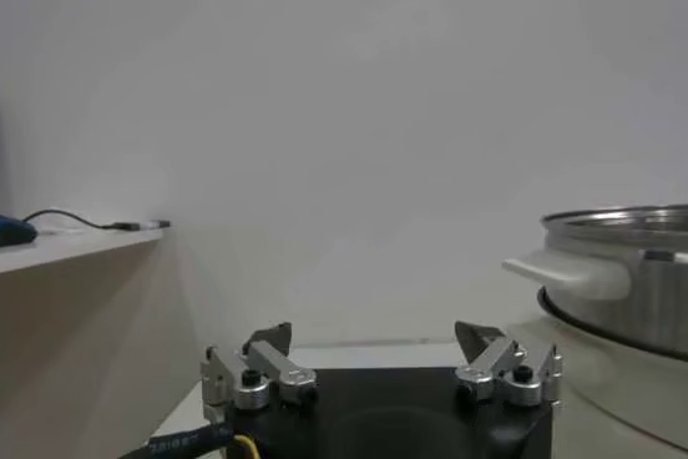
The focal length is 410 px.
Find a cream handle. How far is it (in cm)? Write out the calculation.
Location: (593, 277)
Endpoints: (504, 263), (629, 285)
Apparent size = √((629 - 504)² + (285 - 263)²) = 127 px
Physical size ≈ 8.5 cm
Distance = focal length · physical size / apparent size = 410 · 8.5 / 127 = 27.4 cm
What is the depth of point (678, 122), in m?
0.625
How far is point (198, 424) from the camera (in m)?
0.461
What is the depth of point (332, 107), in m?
0.640
